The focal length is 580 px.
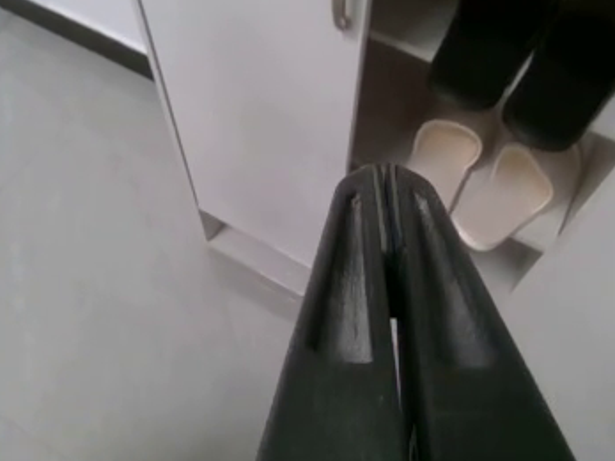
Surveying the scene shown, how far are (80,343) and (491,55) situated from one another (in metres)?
0.898

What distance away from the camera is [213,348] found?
1102 mm

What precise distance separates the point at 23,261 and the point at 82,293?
142 mm

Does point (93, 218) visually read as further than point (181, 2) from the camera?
Yes

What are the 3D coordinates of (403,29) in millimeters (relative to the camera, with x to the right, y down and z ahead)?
(102, -213, 607)

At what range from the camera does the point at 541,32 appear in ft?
1.932

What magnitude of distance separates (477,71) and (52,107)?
1089mm

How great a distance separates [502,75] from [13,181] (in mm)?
1076

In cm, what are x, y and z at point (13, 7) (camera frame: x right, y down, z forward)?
(-71.9, -54.8, 146.1)

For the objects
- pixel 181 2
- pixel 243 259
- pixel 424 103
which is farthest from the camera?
pixel 243 259

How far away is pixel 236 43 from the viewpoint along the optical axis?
619mm

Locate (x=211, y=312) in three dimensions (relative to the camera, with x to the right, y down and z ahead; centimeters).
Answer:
(-18.0, 15.6, 113.0)

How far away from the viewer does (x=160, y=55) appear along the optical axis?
70.8 centimetres

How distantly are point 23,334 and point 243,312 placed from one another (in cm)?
40.8

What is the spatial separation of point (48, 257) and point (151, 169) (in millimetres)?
270

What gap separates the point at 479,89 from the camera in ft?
1.824

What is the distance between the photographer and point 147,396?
1070 millimetres

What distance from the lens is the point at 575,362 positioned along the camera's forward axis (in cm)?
61.1

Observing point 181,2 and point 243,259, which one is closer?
point 181,2

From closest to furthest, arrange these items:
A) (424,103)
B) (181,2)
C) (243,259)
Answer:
(181,2) < (424,103) < (243,259)

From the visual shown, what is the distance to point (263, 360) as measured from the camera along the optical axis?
109.0cm

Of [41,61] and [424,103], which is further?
[41,61]

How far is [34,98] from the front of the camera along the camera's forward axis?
136.4 centimetres
